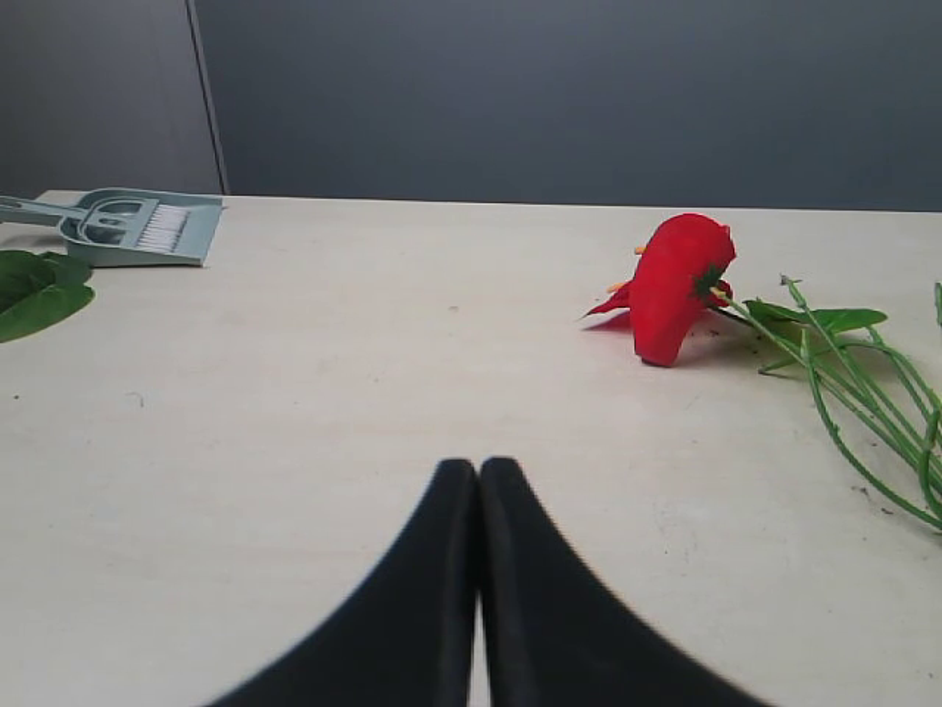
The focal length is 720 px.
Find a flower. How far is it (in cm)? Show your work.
Pixel: (673, 283)
Endpoints: (633, 334), (726, 226)
Span in the image = √((726 − 633)² + (334 − 226)²) = 143 px
True span ≈ 8.5 cm
Distance = focal length × true span ÷ span in the image = 720 × 8.5 ÷ 143 = 42.8 cm
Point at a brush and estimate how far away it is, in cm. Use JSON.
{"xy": [140, 229], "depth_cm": 58.3}
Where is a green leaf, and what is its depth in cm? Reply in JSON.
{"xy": [39, 298], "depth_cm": 50.1}
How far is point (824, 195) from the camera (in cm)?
88.1
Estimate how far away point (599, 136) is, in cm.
86.2
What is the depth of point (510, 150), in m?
0.882
